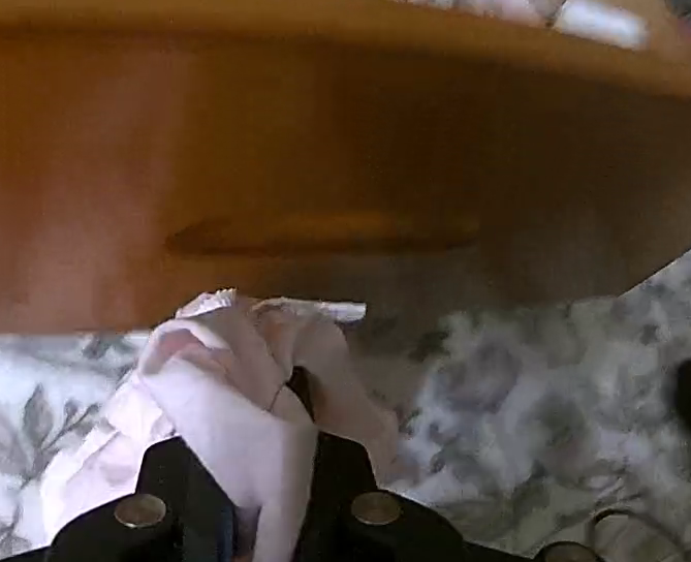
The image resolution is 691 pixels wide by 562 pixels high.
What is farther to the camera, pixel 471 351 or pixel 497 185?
pixel 471 351

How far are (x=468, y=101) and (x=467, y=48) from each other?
0.02 meters

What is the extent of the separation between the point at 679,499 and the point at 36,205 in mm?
488

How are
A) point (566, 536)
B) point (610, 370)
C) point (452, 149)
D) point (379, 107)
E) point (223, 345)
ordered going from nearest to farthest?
point (223, 345) → point (379, 107) → point (452, 149) → point (566, 536) → point (610, 370)

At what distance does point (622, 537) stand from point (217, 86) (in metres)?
0.41

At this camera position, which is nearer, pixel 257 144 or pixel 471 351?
pixel 257 144

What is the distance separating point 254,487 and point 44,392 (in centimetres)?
26.5

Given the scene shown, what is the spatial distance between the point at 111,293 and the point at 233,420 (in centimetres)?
11.0

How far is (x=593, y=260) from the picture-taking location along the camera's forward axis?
250 millimetres

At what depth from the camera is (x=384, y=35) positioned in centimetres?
11.1

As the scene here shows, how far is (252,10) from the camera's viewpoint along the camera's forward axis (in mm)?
101

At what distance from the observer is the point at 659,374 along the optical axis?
0.47 metres

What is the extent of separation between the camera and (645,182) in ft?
0.63

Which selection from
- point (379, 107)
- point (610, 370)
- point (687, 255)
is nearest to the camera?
point (379, 107)

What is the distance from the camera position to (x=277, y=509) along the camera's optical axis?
0.08 metres

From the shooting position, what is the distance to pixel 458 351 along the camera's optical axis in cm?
41.0

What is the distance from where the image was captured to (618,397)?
1.466 feet

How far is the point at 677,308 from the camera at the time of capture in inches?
20.19

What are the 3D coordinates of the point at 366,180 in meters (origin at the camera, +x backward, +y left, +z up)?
(-0.155, -0.005, 0.025)

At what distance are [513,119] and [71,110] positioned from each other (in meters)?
0.10

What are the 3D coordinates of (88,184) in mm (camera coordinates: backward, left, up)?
(-130, 56, 21)

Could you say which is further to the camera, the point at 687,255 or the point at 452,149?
the point at 687,255

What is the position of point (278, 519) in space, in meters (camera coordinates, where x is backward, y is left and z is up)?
(-0.082, 0.008, -0.033)
